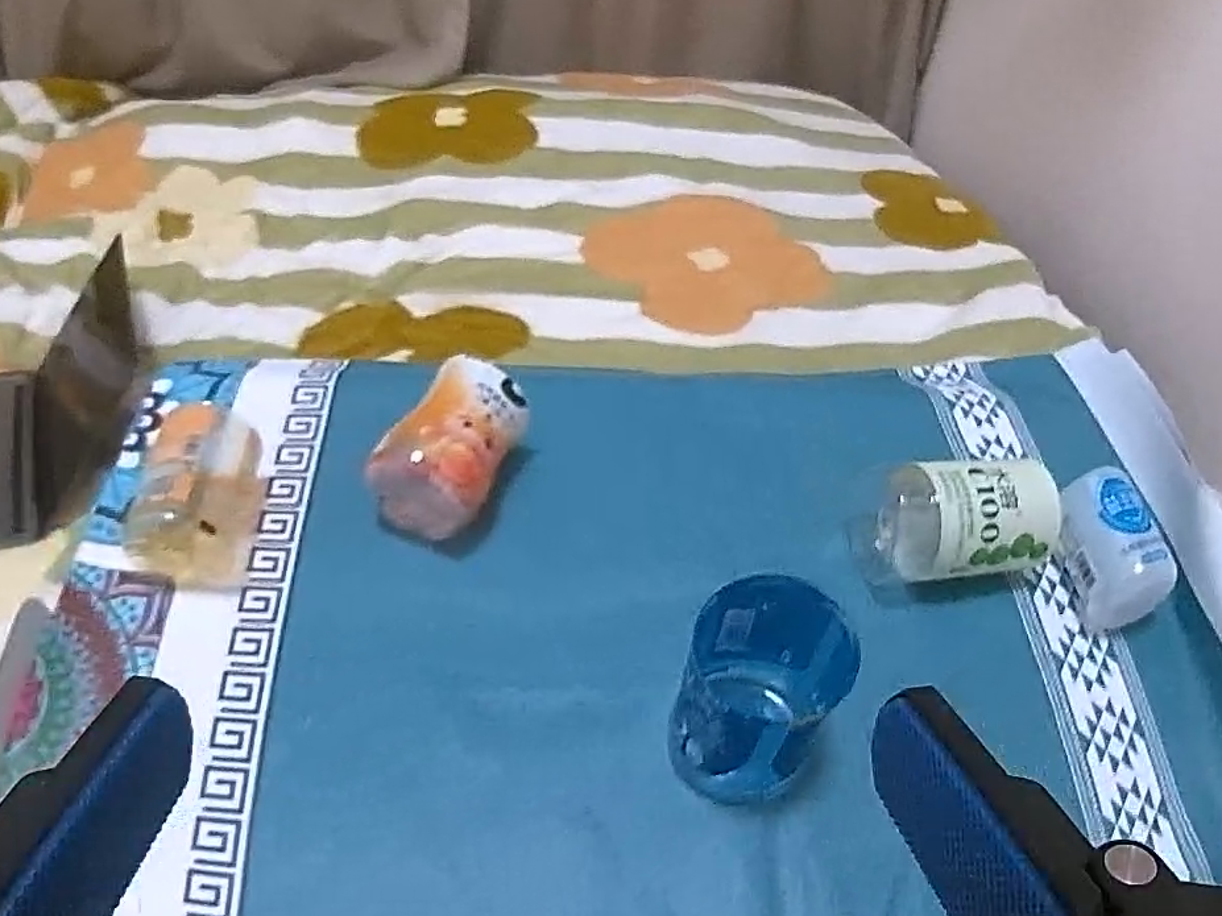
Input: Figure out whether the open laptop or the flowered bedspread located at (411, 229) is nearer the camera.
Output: the open laptop
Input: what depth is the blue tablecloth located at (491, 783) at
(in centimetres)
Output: 32.7 cm
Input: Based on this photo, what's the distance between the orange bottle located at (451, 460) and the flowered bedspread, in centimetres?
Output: 64.0 cm
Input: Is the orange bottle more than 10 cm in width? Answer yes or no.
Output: no
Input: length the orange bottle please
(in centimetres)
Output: 9.8 cm
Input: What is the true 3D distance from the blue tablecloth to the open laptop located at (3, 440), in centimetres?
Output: 68.3 cm
